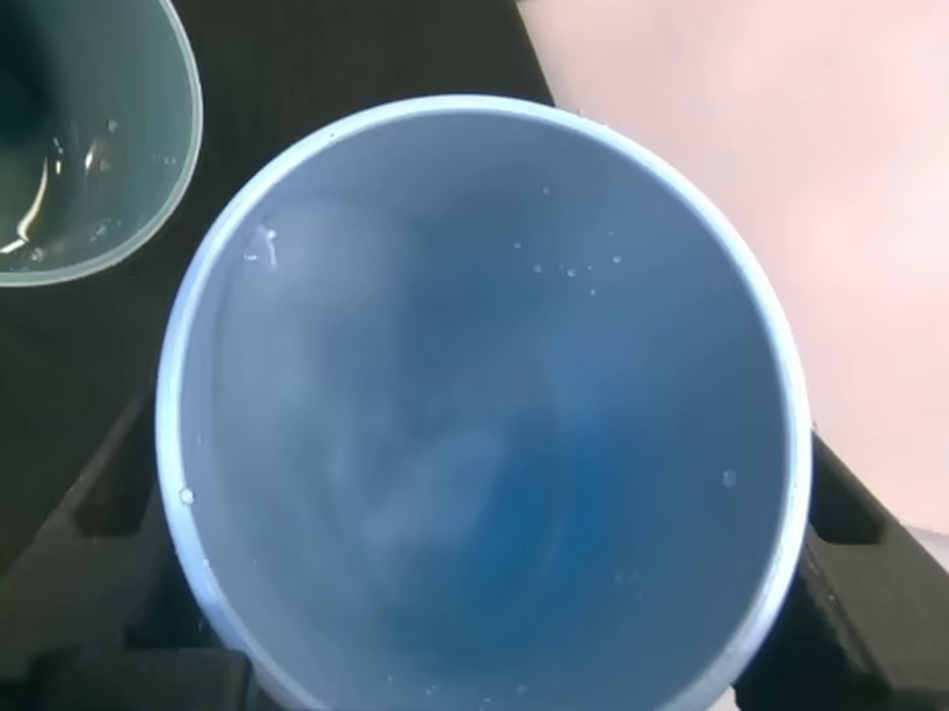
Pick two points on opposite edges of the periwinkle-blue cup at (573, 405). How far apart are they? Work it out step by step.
Physical size ≈ 7.2 cm
Edge pixels: (156, 405), (806, 405)
Size in pixels = 806 − 156 = 650 px
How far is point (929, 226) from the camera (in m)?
0.321
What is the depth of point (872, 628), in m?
0.068
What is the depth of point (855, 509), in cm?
8.1
